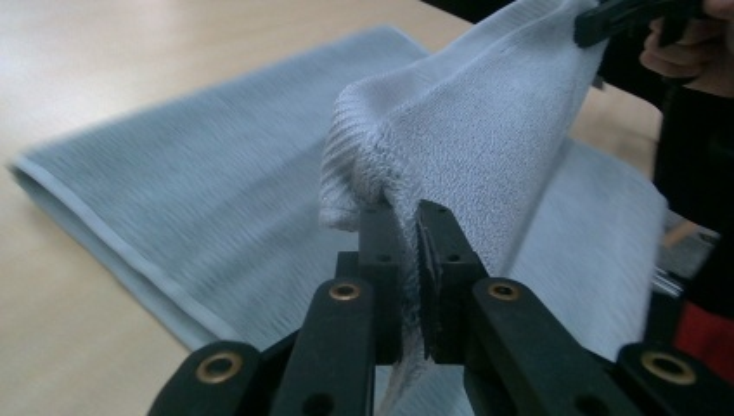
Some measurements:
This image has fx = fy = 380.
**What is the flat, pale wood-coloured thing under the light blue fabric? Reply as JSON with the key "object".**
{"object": "table"}

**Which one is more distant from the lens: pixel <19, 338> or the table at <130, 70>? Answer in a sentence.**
From the camera's viewpoint, the farther of pixel <19, 338> and the table at <130, 70> is the table at <130, 70>.

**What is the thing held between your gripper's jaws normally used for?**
Drying things

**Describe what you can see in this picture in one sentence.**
My black gripper is holding a light blue-grey towel that another black tool, held by a person's hand, is also gripping, above more light blue towel fabric on a pale wooden table.

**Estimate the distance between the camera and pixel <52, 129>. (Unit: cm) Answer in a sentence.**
From the viewpoint of this photo, pixel <52, 129> is 23.8 centimeters away.

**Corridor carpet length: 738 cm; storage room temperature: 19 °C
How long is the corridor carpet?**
738 cm

